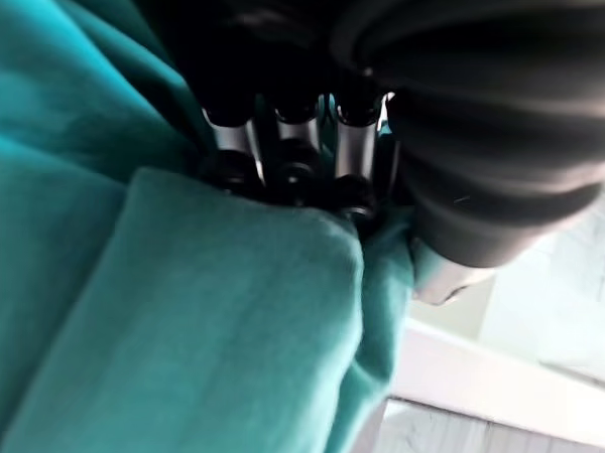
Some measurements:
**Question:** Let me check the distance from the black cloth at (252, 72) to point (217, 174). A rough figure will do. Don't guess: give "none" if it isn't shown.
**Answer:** none

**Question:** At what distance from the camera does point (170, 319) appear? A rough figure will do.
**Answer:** About 0.08 meters

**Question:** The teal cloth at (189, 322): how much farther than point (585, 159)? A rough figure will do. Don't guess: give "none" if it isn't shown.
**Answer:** About 0.03 meters

